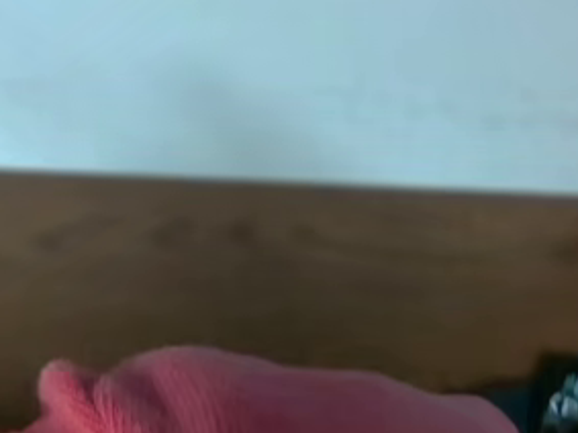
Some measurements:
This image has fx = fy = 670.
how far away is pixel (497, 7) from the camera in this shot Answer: 0.672 m
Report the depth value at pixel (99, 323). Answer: 0.685 m
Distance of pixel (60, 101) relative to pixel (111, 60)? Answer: 0.084 m
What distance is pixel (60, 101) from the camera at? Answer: 0.702 m
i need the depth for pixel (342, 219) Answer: 0.829 m
